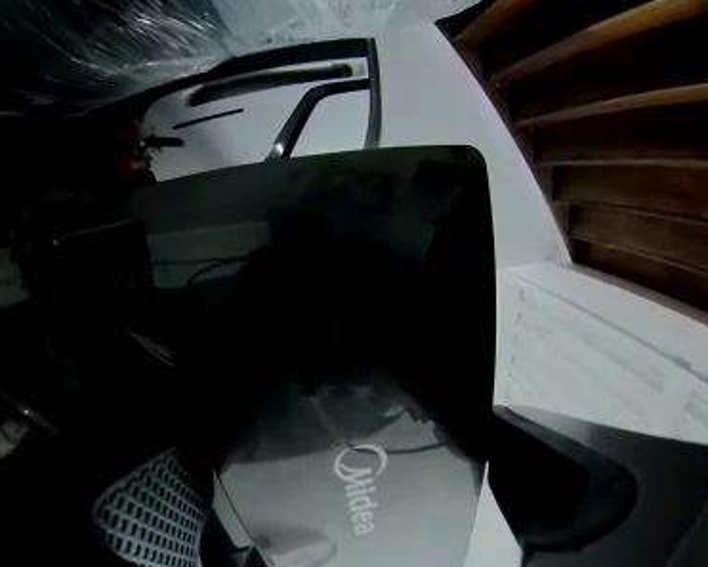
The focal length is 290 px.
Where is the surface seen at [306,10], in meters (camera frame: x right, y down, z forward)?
(-0.070, -0.395, 0.317)

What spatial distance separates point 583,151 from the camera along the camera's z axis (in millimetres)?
1094

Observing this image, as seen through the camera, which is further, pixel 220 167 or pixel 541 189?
pixel 541 189

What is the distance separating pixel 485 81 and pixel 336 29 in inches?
51.80

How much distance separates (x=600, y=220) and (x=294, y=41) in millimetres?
1785

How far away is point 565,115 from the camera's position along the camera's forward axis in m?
1.029

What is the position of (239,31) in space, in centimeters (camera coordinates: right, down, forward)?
(-18.0, -39.4, 34.4)

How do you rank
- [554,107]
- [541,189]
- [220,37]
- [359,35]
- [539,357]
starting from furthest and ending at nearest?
[539,357] > [541,189] > [554,107] > [359,35] > [220,37]

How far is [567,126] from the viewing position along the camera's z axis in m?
1.141

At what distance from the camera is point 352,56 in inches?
30.90

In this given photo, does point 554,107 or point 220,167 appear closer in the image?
point 220,167

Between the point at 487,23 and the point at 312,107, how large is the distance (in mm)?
996

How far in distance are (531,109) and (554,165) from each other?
33.3 cm

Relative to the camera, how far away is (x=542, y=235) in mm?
1678

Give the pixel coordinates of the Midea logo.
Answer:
(359, 485)

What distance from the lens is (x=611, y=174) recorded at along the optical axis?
1086 millimetres

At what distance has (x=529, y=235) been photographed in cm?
167.0

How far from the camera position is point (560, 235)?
1680mm
